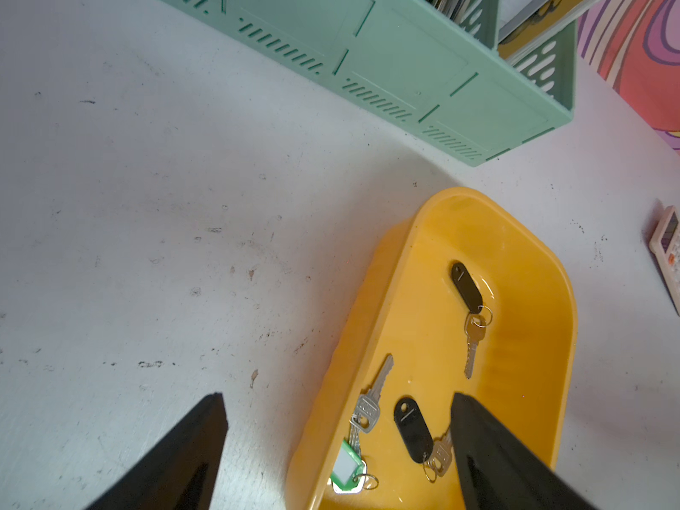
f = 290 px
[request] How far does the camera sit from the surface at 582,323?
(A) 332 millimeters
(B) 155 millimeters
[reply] A
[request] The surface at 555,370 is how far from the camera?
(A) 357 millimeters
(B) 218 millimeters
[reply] B
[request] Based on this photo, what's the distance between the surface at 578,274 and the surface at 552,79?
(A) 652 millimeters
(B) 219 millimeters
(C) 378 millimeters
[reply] B
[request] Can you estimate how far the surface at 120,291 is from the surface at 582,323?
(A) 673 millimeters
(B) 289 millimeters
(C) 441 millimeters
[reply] C
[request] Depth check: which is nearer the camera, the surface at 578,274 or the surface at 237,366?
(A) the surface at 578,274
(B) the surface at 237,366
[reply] B
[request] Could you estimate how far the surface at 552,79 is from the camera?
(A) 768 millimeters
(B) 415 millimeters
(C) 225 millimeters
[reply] C
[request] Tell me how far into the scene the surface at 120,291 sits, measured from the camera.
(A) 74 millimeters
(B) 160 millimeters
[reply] B
